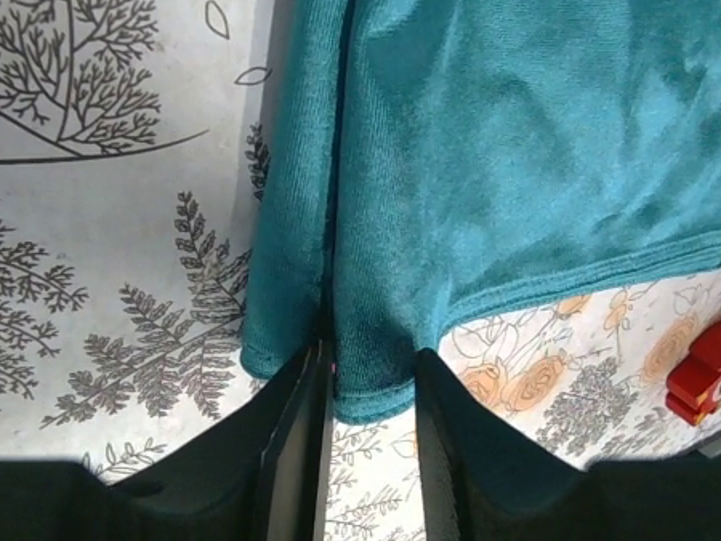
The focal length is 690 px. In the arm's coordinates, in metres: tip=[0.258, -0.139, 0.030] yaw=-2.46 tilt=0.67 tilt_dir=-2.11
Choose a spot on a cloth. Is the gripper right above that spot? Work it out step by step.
Cloth: at (580, 37)
Going straight down, the gripper lands at: (362, 349)
Error right in the image ≈ 0.074 m
Error up in the image ≈ 0.050 m
Image right, in the arm's axes = (cos(yaw), sin(yaw)) = (cos(-2.46), sin(-2.46)) = (-0.777, -0.630)
Image up, in the arm's axes = (-sin(yaw), cos(yaw)) = (0.630, -0.777)
Move = error right · image right + error up · image up = 0.074 · (-0.777, -0.630) + 0.050 · (0.630, -0.777) = (-0.026, -0.085) m
Target = tip + move = (0.258, -0.139) + (-0.026, -0.085) = (0.232, -0.224) m
Length of the move = √((-0.026)² + (-0.085)²) = 0.089 m
Lined up (within 0.02 m)? 0.089 ≥ 0.02, so no
